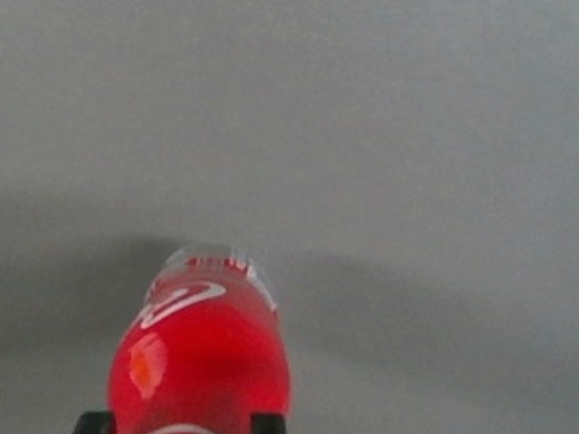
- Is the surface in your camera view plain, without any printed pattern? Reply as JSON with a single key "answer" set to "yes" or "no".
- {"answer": "yes"}
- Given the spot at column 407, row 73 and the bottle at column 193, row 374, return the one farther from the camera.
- the spot at column 407, row 73
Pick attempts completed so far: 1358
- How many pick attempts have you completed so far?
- 1358 pick attempts
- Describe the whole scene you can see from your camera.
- A shiny red bottle with white markings and a clear end is at the lower left of the view, against a plain grey surface. Two dark gripper fingertips show at the bottom edge, one on each side of it. Soft shadows fall on the grey surface, and nothing else is in view.
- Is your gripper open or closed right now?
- Open, fingertips apart
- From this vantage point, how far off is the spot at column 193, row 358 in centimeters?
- 18.4 centimeters
